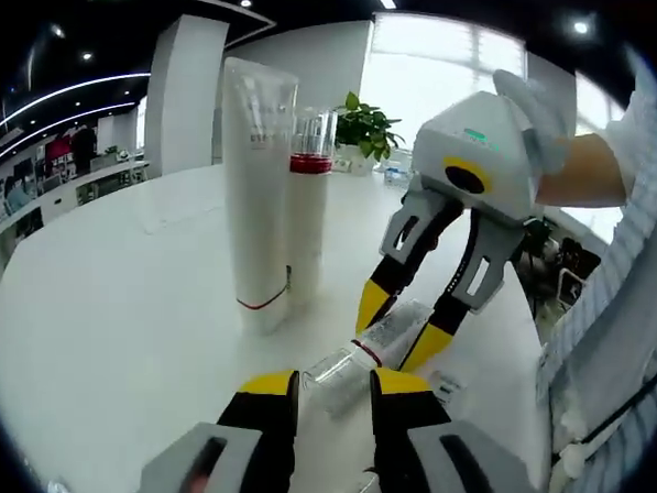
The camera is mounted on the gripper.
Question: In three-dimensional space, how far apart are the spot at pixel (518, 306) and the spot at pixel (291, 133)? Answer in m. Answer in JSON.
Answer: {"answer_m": 0.34}

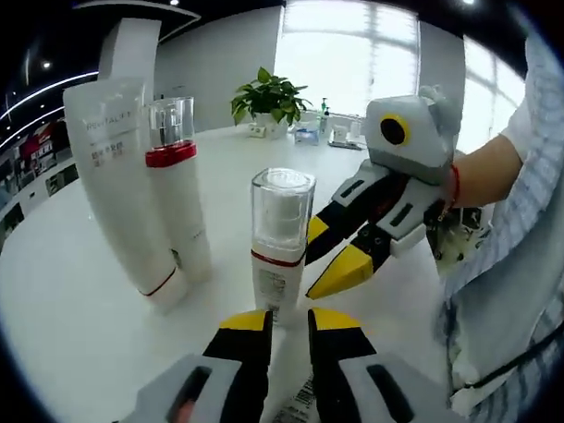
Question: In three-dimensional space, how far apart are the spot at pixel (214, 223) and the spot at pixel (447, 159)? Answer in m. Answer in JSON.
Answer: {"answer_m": 0.27}

